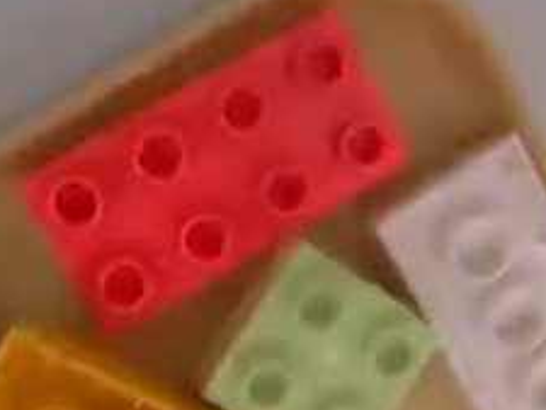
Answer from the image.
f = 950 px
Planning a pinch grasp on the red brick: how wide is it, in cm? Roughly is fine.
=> 3
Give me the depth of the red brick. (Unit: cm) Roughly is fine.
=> 17
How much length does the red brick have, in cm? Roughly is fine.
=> 6
